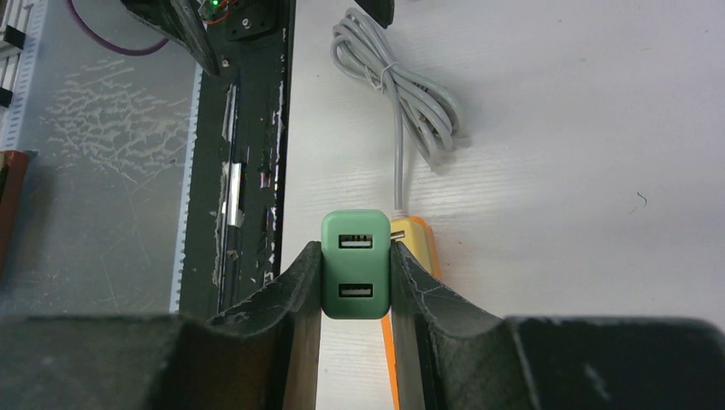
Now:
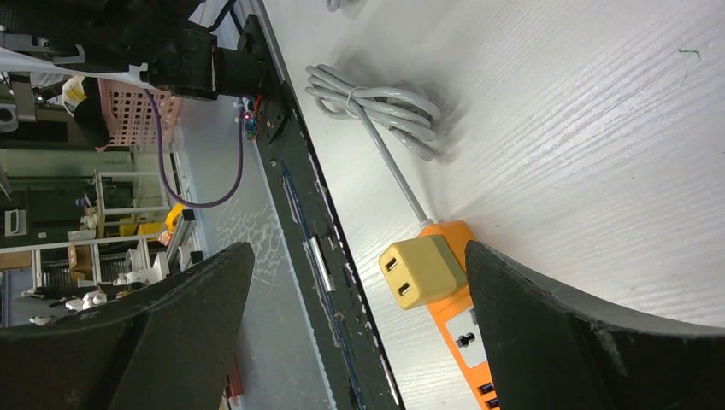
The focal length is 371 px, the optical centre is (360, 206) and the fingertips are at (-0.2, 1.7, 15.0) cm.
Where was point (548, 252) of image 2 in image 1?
[492, 279]
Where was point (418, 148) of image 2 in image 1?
[436, 149]
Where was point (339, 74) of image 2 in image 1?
[386, 41]
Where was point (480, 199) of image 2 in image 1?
[455, 216]
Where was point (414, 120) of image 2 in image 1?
[445, 126]
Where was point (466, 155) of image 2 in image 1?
[459, 177]
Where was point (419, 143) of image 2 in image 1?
[438, 146]
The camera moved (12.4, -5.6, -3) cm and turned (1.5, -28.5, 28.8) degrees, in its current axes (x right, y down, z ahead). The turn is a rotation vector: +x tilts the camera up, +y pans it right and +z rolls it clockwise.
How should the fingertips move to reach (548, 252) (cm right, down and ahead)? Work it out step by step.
Same point in image 1: (492, 279)
Lens distortion: small
Without the rotation = (492, 279) rotated by (-1.5, 28.5, -28.8) degrees = (801, 158)
Shift in x = 801 − 548 = 253 px
Pixels from centre = 801 − 360 = 441 px
Depth = (focal length × move right − pixels from centre × move ahead) / shift = (371 × 12.4 − 441 × (-3)) / 253 = (4600.4 − (-1323)) / 253 = 5923.4 / 253 = 23.4 cm
Right of the camera = (x − centre x) × depth / focal length = (548 − 360) × 23.4 / 371 = 11.9 cm
Down from the camera = (y − centre y) × depth / focal length = (252 − 206) × 23.4 / 371 = 2.9 cm
Offset = (right, down, depth) − fingertips = (11.9, 2.9, 23.4) − (-0.2, 1.7, 15.0) = (12.1, 1.2, 8.4) cm
Would the fingertips close on that exact spot? no
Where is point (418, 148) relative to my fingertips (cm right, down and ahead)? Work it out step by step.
Same point in image 1: (436, 149)
Lens distortion: small
Without the rotation = (436, 149) rotated by (-1.5, 28.5, -28.8) degrees = (611, 57)
Shift in x = 611 − 418 = 193 px
Pixels from centre = 611 − 360 = 251 px
Depth = (focal length × move right − pixels from centre × move ahead) / shift = (371 × 12.4 − 251 × (-3)) / 193 = (4600.4 − (-753)) / 193 = 5353.4 / 193 = 27.7 cm
Right of the camera = (x − centre x) × depth / focal length = (418 − 360) × 27.7 / 371 = 4.3 cm
Down from the camera = (y − centre y) × depth / focal length = (148 − 206) × 27.7 / 371 = -4.3 cm
Offset = (right, down, depth) − fingertips = (4.3, -4.3, 27.7) − (-0.2, 1.7, 15.0) = (4.5, -6.0, 12.7) cm
Would the fingertips close on that exact spot? no
